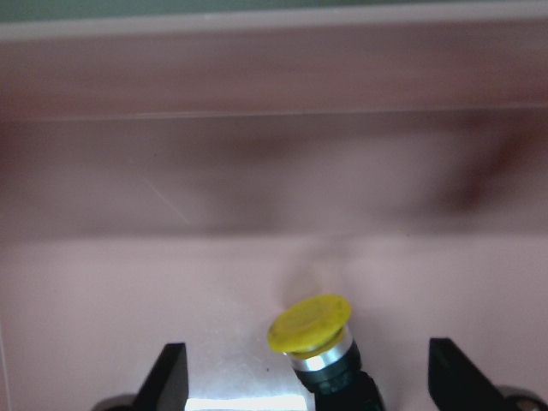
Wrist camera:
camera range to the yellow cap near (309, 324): 0.16 m
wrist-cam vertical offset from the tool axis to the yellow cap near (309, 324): up 0.01 m
